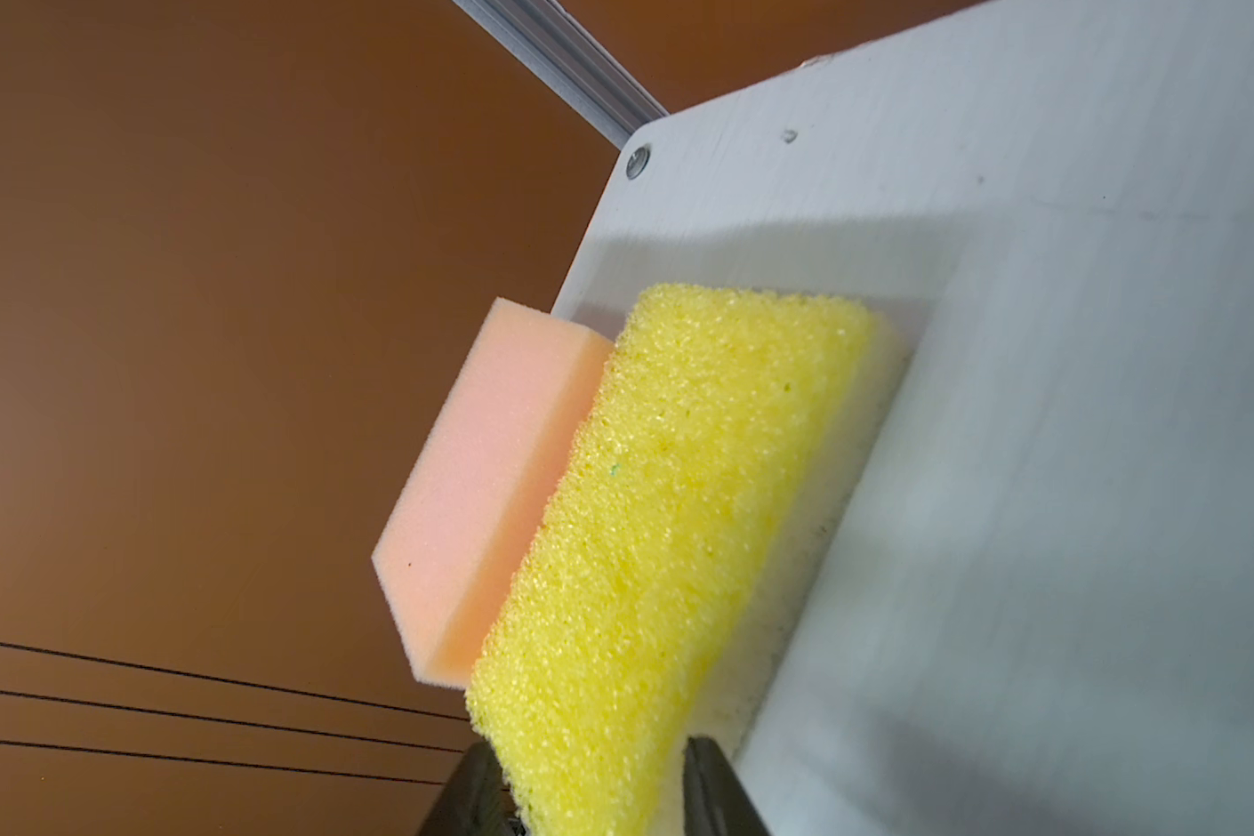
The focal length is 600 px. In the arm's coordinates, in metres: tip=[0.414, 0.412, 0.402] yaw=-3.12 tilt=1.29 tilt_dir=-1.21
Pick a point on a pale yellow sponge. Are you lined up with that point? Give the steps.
Pale yellow sponge: pixel (636, 645)
Spot straight below the gripper: (669, 784)
Error right in the image ≈ -0.004 m
Error up in the image ≈ 0.024 m
Image right, in the arm's axes = (cos(yaw), sin(yaw)) = (cos(-3.12), sin(-3.12)) = (-1.000, -0.022)
Image up, in the arm's axes = (-sin(yaw), cos(yaw)) = (0.022, -1.000)
Move = error right * image right + error up * image up = -0.004 * (-1.000, -0.022) + 0.024 * (0.022, -1.000) = (0.005, -0.024) m
Target = tip + move = (0.414, 0.412) + (0.005, -0.024) = (0.419, 0.388) m
Length of the move = sqrt(0.005^2 + (-0.024)^2) = 0.025 m
Lined up (within 0.02 m)? 0.025 >= 0.02, so no
